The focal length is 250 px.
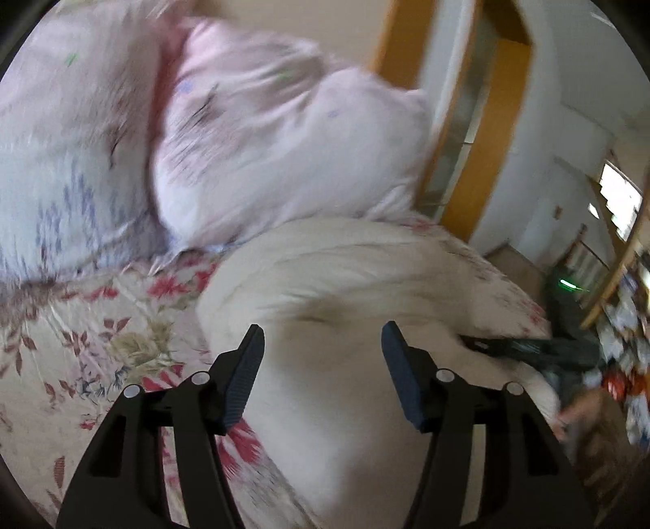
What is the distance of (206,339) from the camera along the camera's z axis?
21.8 centimetres

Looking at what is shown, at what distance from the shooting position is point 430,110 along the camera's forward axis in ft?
1.989

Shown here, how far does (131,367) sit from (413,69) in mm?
800

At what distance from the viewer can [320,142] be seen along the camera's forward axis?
1.078ft

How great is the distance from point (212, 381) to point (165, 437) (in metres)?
0.127

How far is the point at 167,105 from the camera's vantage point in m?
0.225

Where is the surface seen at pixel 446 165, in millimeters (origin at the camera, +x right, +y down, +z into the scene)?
(809, -661, 1417)

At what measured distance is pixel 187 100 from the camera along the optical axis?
0.749 feet

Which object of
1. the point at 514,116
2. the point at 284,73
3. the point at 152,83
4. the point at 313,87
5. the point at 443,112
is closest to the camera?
the point at 152,83

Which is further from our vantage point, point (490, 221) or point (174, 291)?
point (490, 221)

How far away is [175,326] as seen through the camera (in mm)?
220

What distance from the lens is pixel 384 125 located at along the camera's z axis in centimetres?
37.8

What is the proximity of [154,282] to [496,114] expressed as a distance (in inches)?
75.64

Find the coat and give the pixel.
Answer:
[337,293]

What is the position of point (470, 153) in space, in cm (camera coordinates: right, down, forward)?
(101.0, -77.2, 137.9)

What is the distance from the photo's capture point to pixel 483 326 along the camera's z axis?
1.111ft

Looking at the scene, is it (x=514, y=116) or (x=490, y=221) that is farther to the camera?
(x=490, y=221)

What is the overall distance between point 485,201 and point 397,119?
1402 mm
